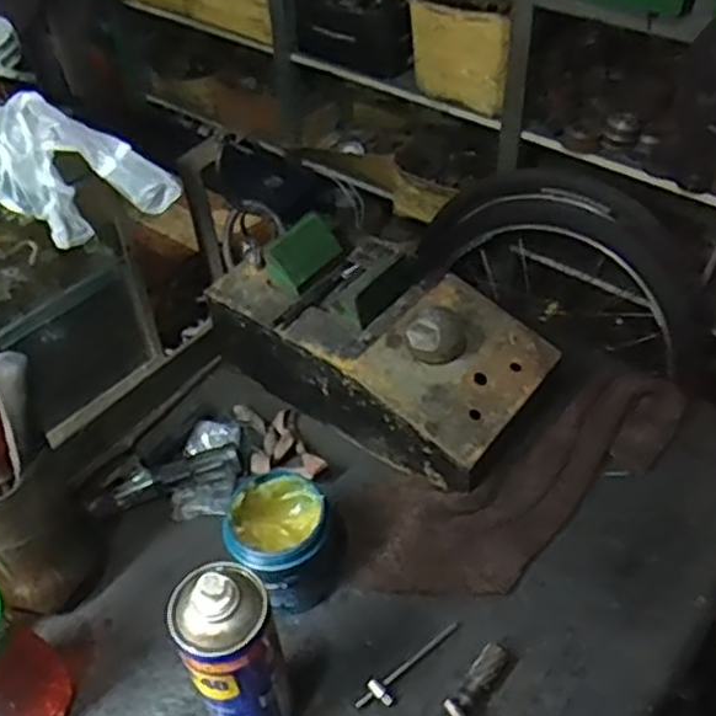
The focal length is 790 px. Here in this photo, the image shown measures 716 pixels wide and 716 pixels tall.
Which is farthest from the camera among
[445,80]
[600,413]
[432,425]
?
[445,80]

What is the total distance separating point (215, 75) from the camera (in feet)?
7.07

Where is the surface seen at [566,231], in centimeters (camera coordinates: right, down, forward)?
(41.3, -24.9, 154.7)

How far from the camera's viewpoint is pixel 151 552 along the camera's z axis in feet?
2.54

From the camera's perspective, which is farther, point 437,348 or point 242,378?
point 242,378

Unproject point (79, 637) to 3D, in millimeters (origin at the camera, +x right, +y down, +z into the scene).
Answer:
(-248, 249, 716)

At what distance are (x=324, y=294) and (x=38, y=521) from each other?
1.165ft

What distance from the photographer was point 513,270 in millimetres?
1733

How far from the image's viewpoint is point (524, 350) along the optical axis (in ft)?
2.67

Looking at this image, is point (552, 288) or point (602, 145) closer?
point (602, 145)

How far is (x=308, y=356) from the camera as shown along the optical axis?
796 millimetres

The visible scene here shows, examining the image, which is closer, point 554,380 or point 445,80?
point 554,380

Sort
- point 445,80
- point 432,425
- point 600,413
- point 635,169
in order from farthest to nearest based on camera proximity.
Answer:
1. point 445,80
2. point 635,169
3. point 600,413
4. point 432,425

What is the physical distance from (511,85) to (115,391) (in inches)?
40.69

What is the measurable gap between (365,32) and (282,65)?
0.27 m

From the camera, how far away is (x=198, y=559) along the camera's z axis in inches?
30.22

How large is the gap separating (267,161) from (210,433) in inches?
54.37

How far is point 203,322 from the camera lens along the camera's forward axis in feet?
3.16

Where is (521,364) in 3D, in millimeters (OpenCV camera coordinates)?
(167, 7, 805)

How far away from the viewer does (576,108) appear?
1512mm

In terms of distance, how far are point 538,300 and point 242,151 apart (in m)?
0.89

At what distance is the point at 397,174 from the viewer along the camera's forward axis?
1805 mm

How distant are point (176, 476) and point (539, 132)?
3.546 ft
